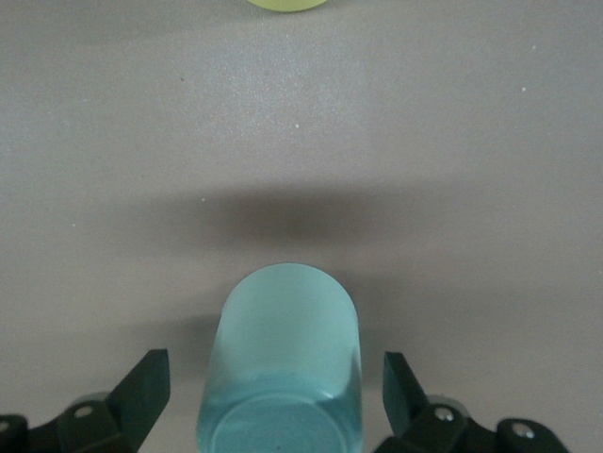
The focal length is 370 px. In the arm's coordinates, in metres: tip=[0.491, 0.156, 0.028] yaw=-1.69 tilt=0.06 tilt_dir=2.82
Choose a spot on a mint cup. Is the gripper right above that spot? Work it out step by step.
Mint cup: at (281, 394)
Going straight down, the gripper lands at: (279, 360)
Gap right in the image ≈ 0.005 m
Gap up in the image ≈ 0.018 m (measured parallel to the ground, though from here the point appears below the landing spot)
Image right, in the arm's axes = (cos(yaw), sin(yaw)) = (cos(-1.69), sin(-1.69)) = (-0.119, -0.993)
Image up, in the arm's axes = (-sin(yaw), cos(yaw)) = (0.993, -0.119)
Move = gap right × image right + gap up × image up = 0.005 × (-0.119, -0.993) + 0.018 × (0.993, -0.119) = (0.017, -0.007) m
New position = tip + move = (0.491, 0.156) + (0.017, -0.007) = (0.508, 0.149) m
Distance to move = √(0.017² + (-0.007)²) = 0.018 m
Lined up (within 0.02 m)? 0.018 < 0.02, so yes
